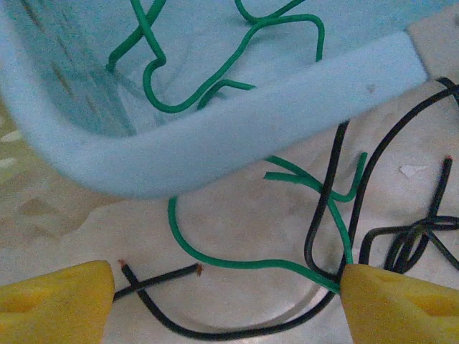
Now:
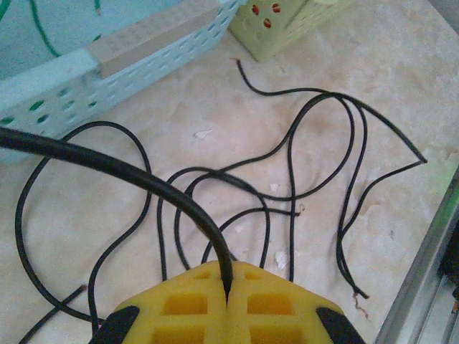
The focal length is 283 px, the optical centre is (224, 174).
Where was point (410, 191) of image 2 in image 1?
out of view
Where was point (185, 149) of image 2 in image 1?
[381, 189]
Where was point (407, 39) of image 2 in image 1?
out of view
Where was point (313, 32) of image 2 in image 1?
out of view
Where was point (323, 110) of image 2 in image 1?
out of view
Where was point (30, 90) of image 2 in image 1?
[288, 130]
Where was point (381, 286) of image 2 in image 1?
out of view
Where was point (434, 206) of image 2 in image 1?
out of view
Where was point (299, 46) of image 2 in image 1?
out of view
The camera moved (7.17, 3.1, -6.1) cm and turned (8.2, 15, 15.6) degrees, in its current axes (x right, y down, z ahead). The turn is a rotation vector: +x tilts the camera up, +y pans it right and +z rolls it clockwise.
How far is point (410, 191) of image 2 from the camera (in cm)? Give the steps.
Same point in image 1: out of view, so can't triangulate
Depth ≈ 28.5 cm
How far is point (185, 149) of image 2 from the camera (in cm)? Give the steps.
Same point in image 1: (381, 189)
Lens distortion: small
With the camera's turn undone = (381, 189) rotated by (-8.2, -15, -15.6) degrees = (300, 197)
Disparity in x = 300 - 185 = 115 px
Pixels from centre = 300 - 224 = 76 px
Depth = (focal length × move right - pixels from centre × move ahead) / disparity = (283 × 7.17 - 76 × (-6.1)) / 115 = (2029.11 - (-463.6)) / 115 = 2492.71 / 115 = 21.7 cm
